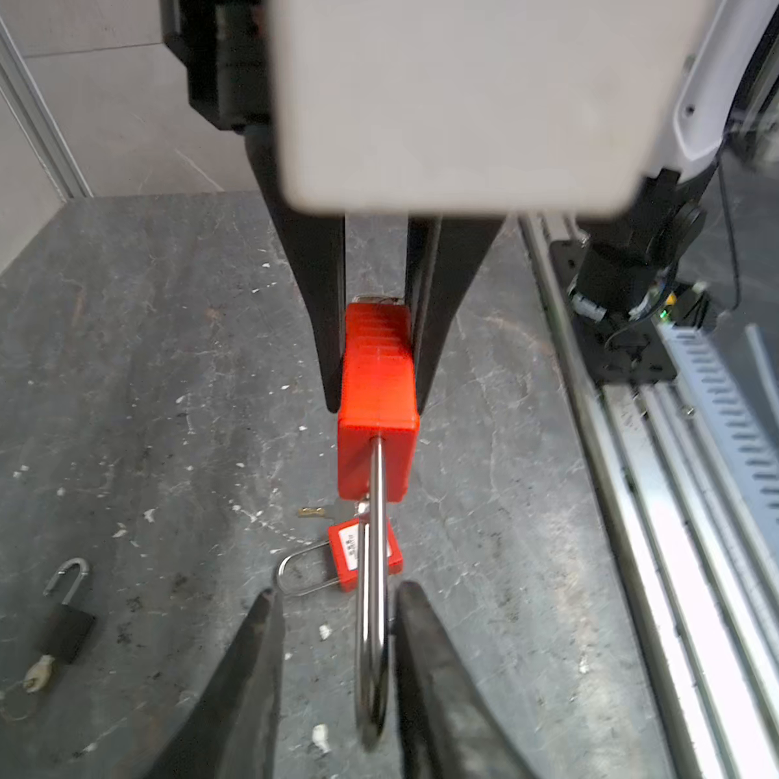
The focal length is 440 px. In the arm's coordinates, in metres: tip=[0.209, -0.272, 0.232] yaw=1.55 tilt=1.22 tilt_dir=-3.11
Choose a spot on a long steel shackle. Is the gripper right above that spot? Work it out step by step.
Long steel shackle: pixel (374, 607)
Spot straight below the gripper: (390, 737)
Offset right in the image ≈ 0.009 m, ignoring height (the point only appears left of the landing spot because of the viewpoint)
Offset up in the image ≈ 0.001 m
Image right, in the arm's axes = (cos(yaw), sin(yaw)) = (cos(1.55), sin(1.55)) = (0.021, 1.000)
Image up, in the arm's axes = (-sin(yaw), cos(yaw)) = (-1.000, 0.021)
Move = offset right × image right + offset up × image up = 0.009 × (0.021, 1.000) + 0.001 × (-1.000, 0.021) = (-0.001, 0.009) m
Target = tip + move = (0.209, -0.272) + (-0.001, 0.009) = (0.208, -0.263) m
Distance to move = √((-0.001)² + 0.009²) = 0.009 m
Lined up (within 0.02 m)? 0.009 < 0.02, so yes
